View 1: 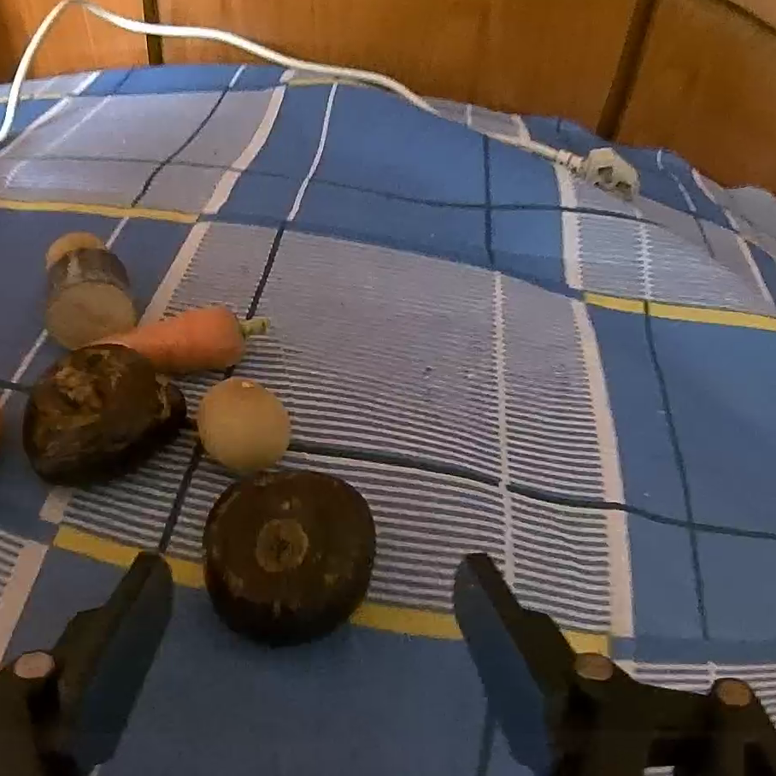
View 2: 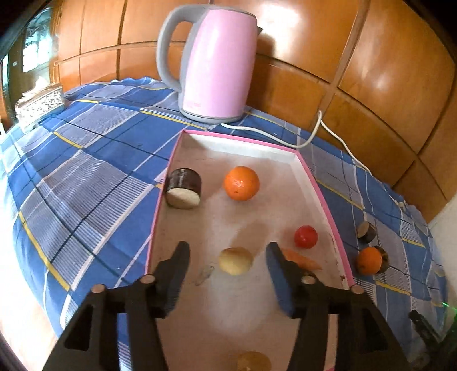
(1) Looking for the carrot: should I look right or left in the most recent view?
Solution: Right.
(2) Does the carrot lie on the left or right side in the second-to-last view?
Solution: Left.
